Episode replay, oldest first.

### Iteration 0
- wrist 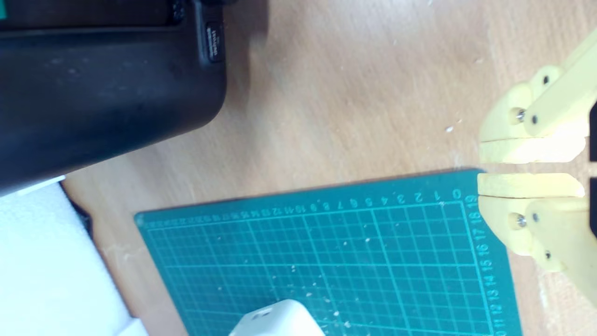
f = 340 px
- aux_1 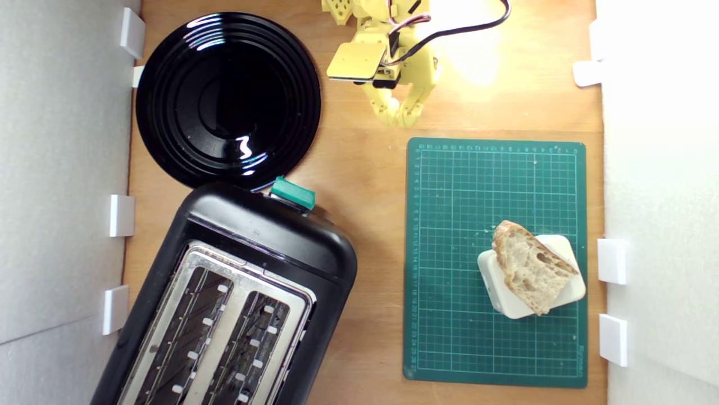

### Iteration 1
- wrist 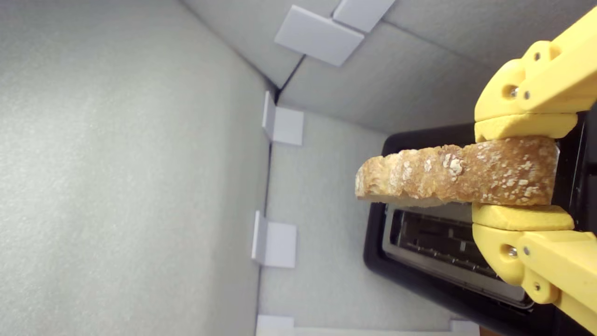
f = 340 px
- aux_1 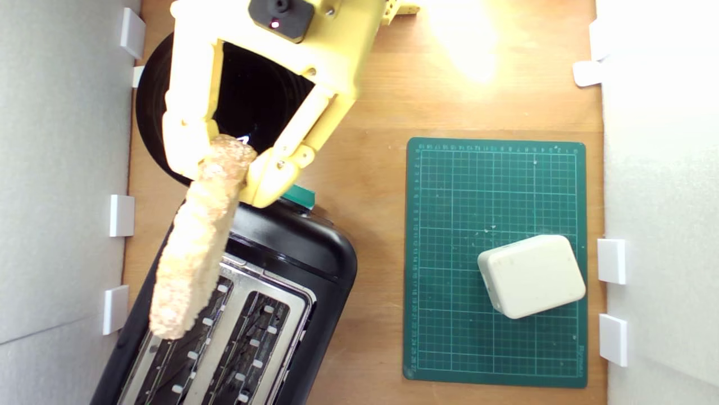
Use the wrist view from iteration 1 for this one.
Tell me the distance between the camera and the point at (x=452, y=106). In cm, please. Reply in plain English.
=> 68.3 centimeters, roughly.
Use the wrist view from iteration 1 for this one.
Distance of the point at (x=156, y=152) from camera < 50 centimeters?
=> yes
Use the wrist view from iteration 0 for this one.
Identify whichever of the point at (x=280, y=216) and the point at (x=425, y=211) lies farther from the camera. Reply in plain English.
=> The point at (x=280, y=216) is further.
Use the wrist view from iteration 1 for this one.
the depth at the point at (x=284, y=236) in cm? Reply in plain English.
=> Its depth is about 62.2 centimeters.
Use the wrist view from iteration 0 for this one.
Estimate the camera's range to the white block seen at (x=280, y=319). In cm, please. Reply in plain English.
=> Roughly 38.7 centimeters from the viewpoint.
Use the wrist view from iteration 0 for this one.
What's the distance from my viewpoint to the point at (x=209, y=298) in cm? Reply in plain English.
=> Roughly 49.0 centimeters.
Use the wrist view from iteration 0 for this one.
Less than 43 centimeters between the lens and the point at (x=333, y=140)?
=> yes
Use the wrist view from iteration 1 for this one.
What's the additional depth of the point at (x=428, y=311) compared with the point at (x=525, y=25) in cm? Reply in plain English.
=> Around 19.7 centimeters deeper.
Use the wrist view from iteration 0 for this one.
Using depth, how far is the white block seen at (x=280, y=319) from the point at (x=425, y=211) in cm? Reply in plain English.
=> approx 20.1 centimeters
